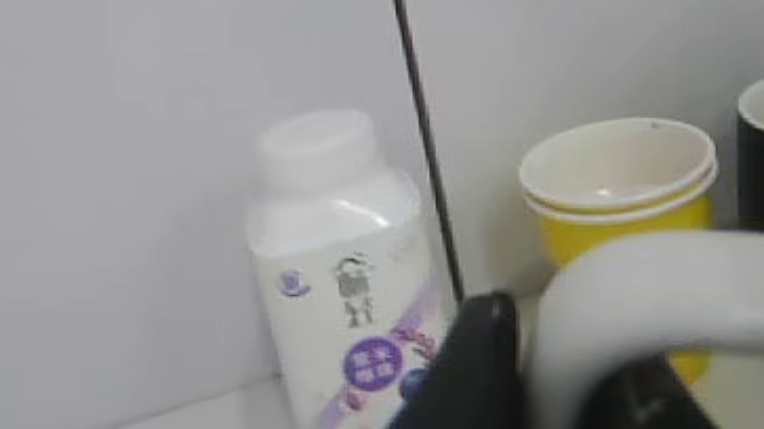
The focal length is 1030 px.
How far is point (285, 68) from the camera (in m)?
0.401
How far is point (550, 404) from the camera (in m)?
0.095
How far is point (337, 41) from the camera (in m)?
0.405
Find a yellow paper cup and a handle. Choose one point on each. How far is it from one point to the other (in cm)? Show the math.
Yellow paper cup: at (613, 179), depth ~ 40.1 cm
Handle: at (645, 295), depth ~ 9.3 cm
Offset in the image plane ~ 2.8 cm
Depth offset = 40.1 - 9.3 = 30.8 cm
Distance = sqrt(offset in the image plane**2 + depth offset**2) = sqrt(2.8**2 + 30.8**2) = 30.9 cm
